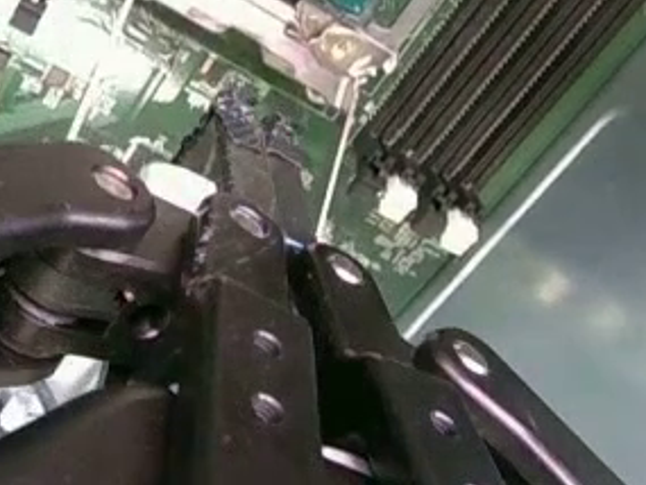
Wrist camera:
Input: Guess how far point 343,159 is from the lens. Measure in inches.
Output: That's 9.7 in.
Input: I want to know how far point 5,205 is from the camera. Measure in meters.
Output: Looks like 0.094 m.
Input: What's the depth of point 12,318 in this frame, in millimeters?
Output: About 103 mm from the camera.
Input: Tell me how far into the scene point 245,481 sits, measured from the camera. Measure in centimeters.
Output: Point 245,481 sits about 7.3 cm away.
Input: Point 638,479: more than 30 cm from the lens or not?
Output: No
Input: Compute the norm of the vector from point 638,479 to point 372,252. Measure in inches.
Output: About 4.0 in, straight-line.
